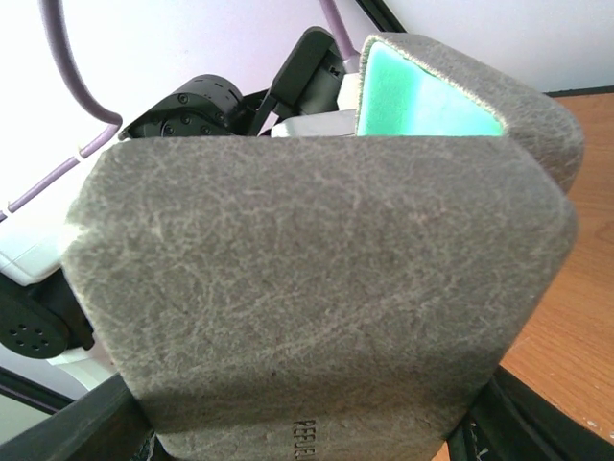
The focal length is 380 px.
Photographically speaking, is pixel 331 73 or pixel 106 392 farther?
pixel 331 73

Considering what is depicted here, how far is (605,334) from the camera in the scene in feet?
1.057

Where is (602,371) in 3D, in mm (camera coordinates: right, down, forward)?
(245, 118, 307)

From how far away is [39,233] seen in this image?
0.303 meters

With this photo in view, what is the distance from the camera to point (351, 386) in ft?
0.215

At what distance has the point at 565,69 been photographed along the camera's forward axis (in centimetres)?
55.6

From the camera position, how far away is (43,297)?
33.5 cm

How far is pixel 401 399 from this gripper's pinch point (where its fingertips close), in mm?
30

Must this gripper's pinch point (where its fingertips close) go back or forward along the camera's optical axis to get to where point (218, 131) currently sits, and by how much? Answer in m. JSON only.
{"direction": "forward", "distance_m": 0.147}

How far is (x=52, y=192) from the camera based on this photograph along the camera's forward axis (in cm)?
29.5

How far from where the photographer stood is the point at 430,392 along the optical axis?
0.070 metres

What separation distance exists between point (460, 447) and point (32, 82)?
2.402ft

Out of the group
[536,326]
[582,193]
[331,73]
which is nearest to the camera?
[331,73]

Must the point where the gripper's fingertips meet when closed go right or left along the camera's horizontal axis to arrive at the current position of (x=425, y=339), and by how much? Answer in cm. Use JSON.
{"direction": "right", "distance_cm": 1.7}

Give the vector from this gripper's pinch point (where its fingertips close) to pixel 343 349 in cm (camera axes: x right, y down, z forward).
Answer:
(0.4, -1.4, -3.7)

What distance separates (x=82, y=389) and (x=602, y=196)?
3.000 ft

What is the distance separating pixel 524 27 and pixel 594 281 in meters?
0.402

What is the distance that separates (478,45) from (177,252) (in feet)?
2.470

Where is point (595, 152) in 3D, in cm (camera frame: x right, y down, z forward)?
(35.0, -9.3, 45.0)

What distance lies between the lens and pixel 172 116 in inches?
9.51

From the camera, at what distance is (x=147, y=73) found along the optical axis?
0.667 metres

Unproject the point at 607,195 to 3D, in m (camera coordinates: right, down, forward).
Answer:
(0.327, -0.036, 0.403)

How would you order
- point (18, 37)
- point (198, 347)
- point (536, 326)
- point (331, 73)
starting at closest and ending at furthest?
point (198, 347) → point (331, 73) → point (536, 326) → point (18, 37)

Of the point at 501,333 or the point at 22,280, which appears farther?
the point at 22,280

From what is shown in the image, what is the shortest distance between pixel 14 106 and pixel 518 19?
2.546 ft

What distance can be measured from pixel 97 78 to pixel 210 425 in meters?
0.731

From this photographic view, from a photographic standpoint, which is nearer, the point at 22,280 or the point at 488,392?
the point at 488,392
